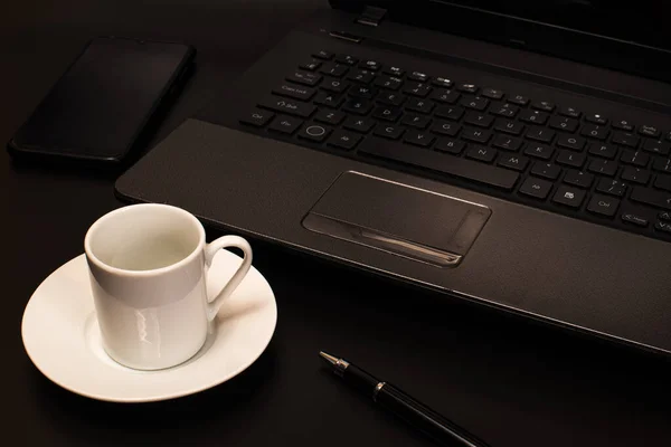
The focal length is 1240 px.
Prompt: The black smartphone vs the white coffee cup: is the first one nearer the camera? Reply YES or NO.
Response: NO

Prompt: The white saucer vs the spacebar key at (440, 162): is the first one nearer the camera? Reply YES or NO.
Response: YES

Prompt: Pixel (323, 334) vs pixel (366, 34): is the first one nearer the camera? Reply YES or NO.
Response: YES

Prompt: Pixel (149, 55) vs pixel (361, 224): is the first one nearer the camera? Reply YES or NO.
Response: NO

